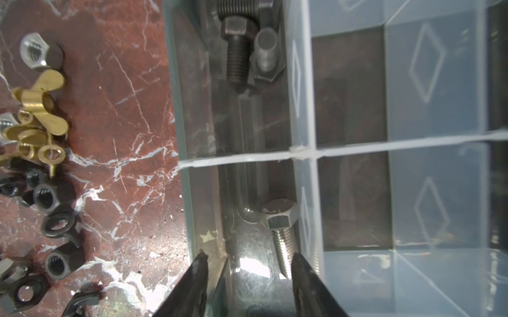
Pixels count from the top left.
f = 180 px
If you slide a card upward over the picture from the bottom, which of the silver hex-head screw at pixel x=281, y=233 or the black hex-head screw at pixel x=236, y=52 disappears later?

the black hex-head screw

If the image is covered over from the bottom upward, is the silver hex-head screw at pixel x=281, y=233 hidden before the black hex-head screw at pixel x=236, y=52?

yes

